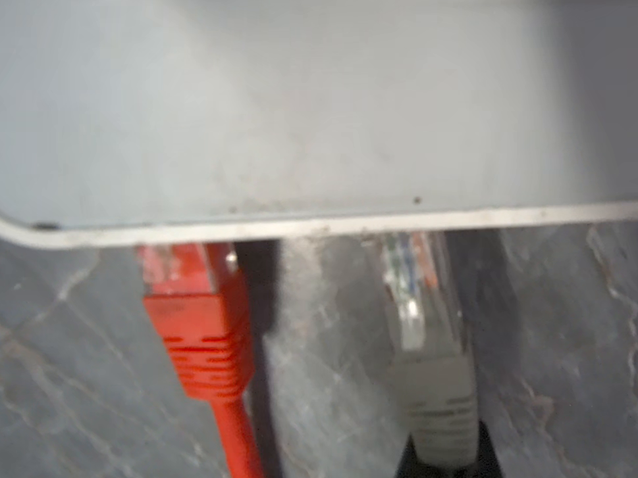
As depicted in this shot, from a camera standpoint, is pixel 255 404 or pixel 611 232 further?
pixel 255 404

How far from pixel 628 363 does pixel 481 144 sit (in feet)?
0.201

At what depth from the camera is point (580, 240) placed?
7.4 cm

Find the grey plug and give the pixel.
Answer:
(425,328)

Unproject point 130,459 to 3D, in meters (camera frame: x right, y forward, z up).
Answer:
(-0.040, 0.121, -0.046)

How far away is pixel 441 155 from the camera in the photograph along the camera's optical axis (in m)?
0.057

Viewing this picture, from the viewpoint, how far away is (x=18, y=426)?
124 mm

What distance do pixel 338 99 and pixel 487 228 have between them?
0.038m

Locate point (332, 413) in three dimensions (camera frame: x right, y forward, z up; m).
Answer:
(0.004, 0.103, -0.035)

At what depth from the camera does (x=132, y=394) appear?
113 millimetres

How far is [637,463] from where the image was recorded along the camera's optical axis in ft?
0.294

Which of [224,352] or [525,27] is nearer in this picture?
[525,27]

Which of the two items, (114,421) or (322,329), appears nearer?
(322,329)

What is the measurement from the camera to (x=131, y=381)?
0.112 meters

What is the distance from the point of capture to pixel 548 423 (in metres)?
0.091

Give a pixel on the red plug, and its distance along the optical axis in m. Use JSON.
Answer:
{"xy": [195, 321], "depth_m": 0.088}

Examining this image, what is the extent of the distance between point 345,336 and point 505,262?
0.117 ft

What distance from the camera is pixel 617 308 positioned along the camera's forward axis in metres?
0.077
